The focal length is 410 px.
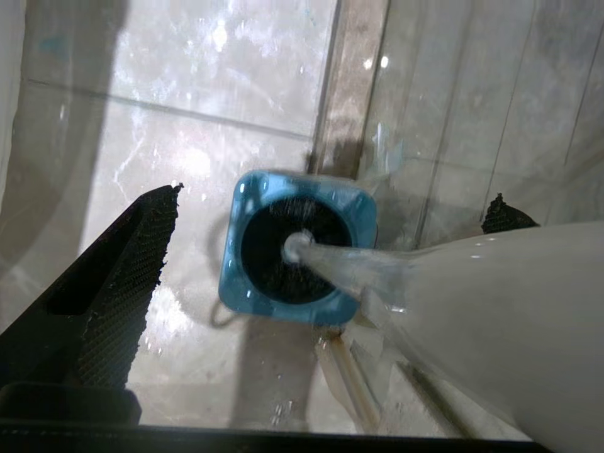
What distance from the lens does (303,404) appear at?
0.494 meters

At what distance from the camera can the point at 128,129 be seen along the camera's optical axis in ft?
1.399

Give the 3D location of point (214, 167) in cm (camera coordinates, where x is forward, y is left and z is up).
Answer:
(44.4, 9.6, 6.5)

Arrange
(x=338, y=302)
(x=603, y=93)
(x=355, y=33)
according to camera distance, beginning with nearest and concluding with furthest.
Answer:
(x=338, y=302) → (x=355, y=33) → (x=603, y=93)

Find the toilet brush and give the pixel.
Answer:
(518, 302)

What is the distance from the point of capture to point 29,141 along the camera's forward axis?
1.363 feet

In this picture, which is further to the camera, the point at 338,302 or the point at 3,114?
the point at 3,114

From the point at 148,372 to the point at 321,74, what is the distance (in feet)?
1.274

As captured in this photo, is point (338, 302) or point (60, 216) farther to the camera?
point (60, 216)

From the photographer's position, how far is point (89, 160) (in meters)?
0.426

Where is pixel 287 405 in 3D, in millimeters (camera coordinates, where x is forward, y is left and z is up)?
(492, 17, -216)

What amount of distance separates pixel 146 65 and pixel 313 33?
7.08 inches

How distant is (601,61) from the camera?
45.6 centimetres

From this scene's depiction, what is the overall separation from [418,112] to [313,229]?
202 millimetres

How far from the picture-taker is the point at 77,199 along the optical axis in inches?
16.92

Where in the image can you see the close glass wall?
[518, 94]

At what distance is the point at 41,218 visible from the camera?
42.8 centimetres

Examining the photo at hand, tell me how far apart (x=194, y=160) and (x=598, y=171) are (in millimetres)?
464

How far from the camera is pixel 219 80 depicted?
0.432 meters
